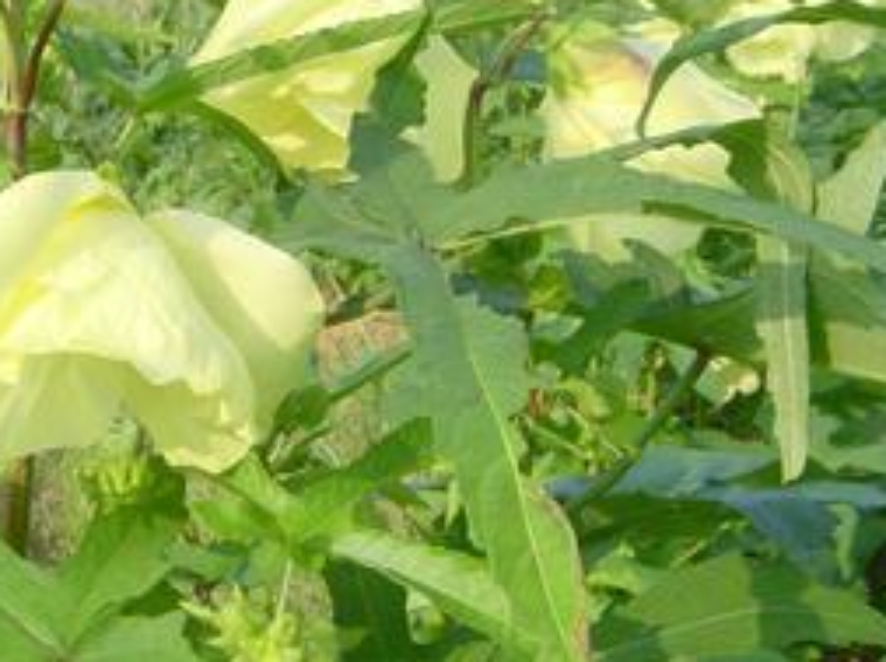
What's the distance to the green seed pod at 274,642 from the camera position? 80.5cm.
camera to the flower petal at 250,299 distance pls 78.7cm.
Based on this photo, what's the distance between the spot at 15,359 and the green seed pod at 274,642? 10.6cm.
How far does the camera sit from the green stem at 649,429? 96.4cm.
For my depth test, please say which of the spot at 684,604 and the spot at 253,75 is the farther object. The spot at 684,604.
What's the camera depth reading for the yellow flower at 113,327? 75.7cm.
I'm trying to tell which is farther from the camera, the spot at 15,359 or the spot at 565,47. The spot at 565,47.
